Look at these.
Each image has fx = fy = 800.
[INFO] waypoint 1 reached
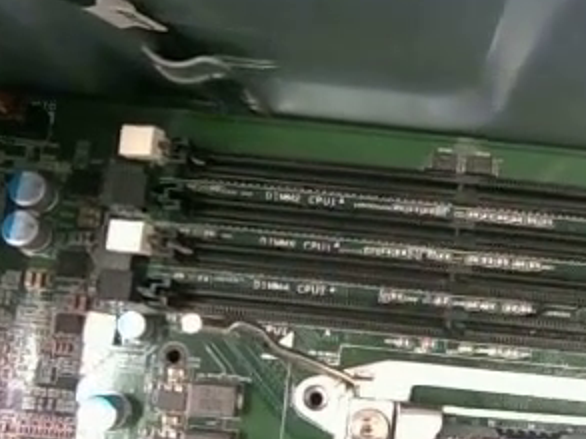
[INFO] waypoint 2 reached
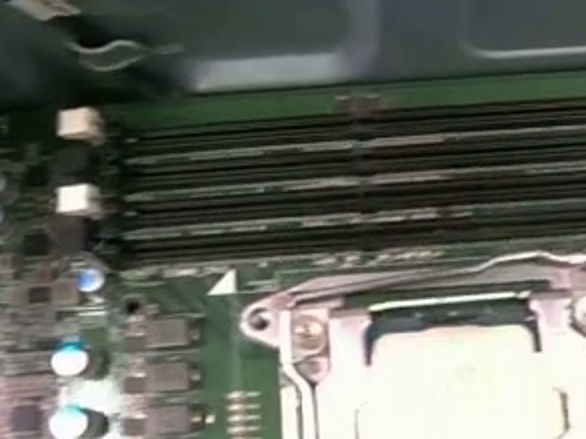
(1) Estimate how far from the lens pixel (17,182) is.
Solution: 21.9 cm.
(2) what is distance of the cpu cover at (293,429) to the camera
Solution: 18.8 cm.
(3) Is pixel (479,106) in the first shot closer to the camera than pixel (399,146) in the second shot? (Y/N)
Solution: Y.
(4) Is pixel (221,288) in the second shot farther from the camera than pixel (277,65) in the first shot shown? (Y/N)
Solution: Y.
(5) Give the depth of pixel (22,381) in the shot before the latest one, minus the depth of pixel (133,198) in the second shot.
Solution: -3.1 cm.
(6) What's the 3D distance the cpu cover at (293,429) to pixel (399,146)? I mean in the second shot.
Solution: 7.7 cm.
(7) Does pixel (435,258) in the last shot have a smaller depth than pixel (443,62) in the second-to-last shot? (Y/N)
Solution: N.
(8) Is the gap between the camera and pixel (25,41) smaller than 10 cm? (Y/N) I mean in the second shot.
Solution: N.
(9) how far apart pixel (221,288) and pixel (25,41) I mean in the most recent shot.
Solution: 7.4 cm.
